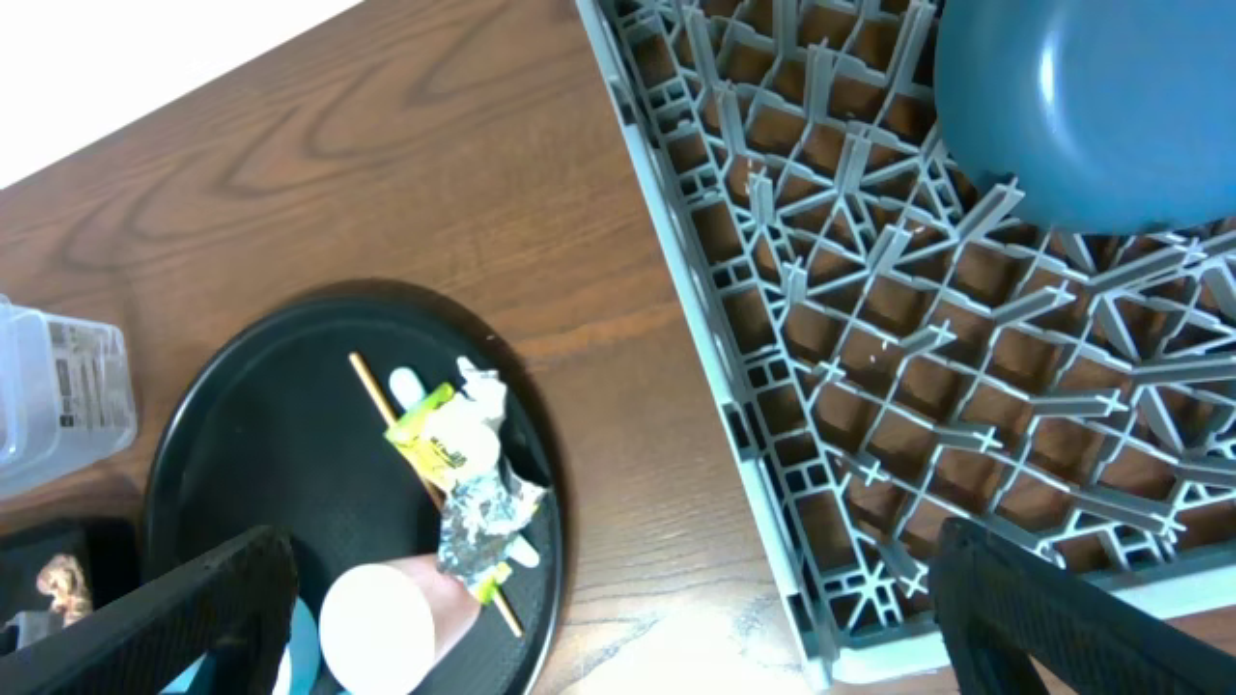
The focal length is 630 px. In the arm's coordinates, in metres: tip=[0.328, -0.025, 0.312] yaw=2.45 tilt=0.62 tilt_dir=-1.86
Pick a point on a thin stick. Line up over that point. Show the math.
Thin stick: at (354, 358)
Where the gripper would land: (736, 476)
Error right in the picture ≈ -0.293 m
Error up in the picture ≈ 0.074 m
Picture right, in the arm's axes = (cos(yaw), sin(yaw)) = (cos(2.45), sin(2.45)) = (-0.770, 0.638)
Picture up, in the arm's axes = (-sin(yaw), cos(yaw)) = (-0.638, -0.770)
Move = error right × picture right + error up × picture up = -0.293 × (-0.770, 0.638) + 0.074 × (-0.638, -0.770) = (0.178, -0.244) m
Goal = tip + move = (0.328, -0.025) + (0.178, -0.244) = (0.506, -0.269) m
Distance to move = √(0.178² + (-0.244)²) = 0.302 m
Already lined up (within 0.02 m)? 0.302 ≥ 0.02, so no
